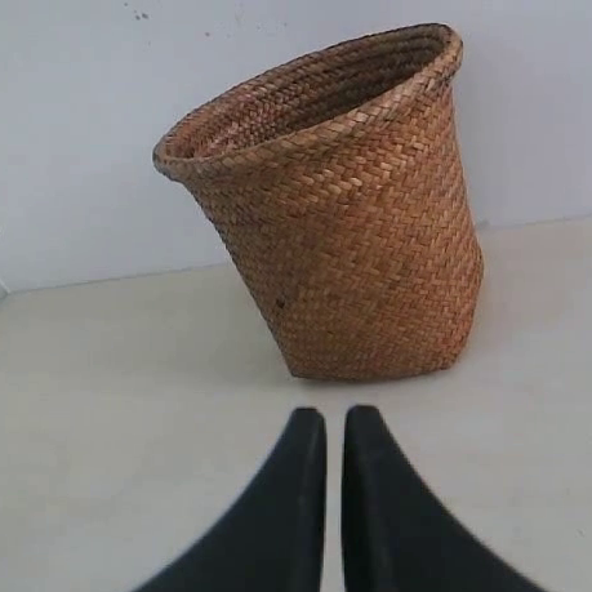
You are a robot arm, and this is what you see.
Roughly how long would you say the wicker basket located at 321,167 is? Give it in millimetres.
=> 309 mm
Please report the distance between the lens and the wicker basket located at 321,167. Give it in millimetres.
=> 420 mm
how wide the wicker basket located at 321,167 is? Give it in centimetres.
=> 19.9 cm
